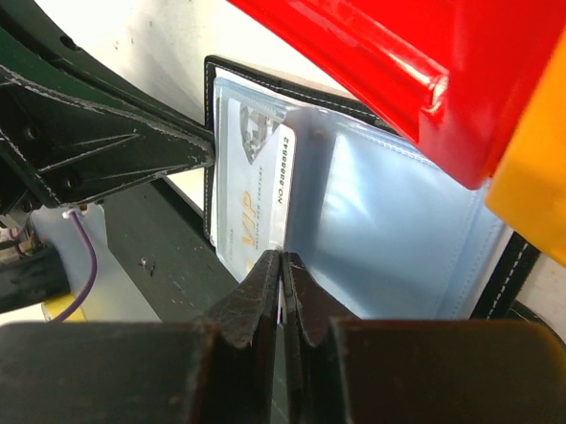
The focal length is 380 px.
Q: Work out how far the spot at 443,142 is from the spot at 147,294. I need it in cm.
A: approx. 33.5 cm
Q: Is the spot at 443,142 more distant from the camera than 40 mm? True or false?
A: true
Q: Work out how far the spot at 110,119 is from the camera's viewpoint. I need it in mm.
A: approx. 171 mm
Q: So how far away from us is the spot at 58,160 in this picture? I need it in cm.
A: approx. 18.0 cm
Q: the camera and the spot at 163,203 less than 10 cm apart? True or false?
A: false
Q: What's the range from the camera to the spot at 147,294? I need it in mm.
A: approx. 353 mm
